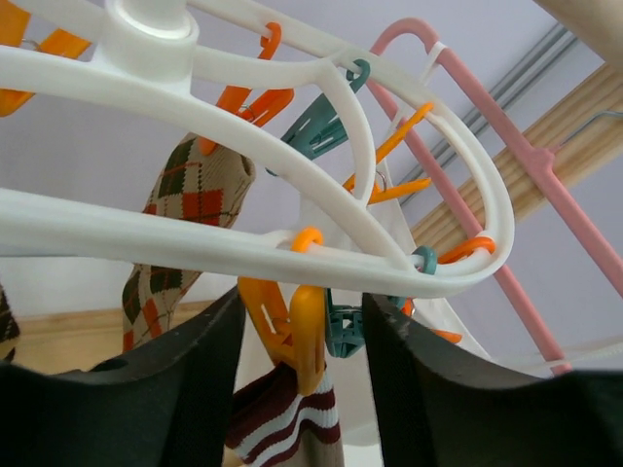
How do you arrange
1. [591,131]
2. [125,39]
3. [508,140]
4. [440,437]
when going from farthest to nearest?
[508,140] > [591,131] > [125,39] > [440,437]

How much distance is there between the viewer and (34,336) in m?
0.444

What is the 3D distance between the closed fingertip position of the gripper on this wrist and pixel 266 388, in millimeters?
42

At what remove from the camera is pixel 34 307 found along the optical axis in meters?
0.484

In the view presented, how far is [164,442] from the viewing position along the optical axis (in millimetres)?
63

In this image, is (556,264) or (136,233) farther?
(556,264)

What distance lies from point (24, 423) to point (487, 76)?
666 mm

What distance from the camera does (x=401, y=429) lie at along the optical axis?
3.26 inches

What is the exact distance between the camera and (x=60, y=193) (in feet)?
1.595

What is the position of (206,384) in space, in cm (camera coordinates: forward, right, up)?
(8.7, -2.4, -3.4)

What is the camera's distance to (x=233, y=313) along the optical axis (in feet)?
0.388

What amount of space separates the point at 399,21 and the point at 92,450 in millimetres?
347

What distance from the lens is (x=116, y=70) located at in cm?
9.9

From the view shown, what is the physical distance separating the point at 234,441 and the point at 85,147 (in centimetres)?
41.4

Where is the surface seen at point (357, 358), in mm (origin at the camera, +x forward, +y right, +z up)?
(378, 46, -121)

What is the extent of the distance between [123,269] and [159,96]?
540mm

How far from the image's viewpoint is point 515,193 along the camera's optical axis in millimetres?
266

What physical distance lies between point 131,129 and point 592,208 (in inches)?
23.52

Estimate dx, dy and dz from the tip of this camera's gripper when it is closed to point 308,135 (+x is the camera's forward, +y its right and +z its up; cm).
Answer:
(2.5, 0.2, 6.6)

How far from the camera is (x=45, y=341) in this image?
46.2 centimetres

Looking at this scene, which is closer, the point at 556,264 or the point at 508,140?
the point at 508,140

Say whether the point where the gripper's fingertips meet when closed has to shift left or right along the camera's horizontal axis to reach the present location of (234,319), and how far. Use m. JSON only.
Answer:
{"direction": "left", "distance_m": 0.021}

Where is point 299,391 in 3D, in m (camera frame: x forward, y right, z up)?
(0.145, -0.005, -0.059)

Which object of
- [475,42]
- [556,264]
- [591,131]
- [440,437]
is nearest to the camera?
[440,437]

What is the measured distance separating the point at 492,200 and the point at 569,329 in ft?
1.613

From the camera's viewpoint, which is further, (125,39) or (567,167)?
(567,167)

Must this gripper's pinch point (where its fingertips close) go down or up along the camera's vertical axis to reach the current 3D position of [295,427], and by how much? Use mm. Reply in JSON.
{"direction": "down", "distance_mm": 59}
